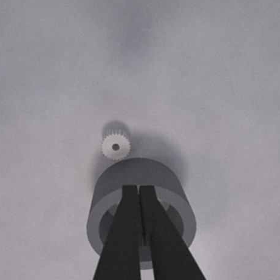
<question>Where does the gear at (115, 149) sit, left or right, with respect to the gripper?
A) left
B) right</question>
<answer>A)</answer>
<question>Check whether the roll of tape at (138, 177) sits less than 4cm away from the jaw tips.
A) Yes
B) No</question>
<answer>B)</answer>
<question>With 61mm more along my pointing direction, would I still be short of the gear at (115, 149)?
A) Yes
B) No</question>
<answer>A)</answer>
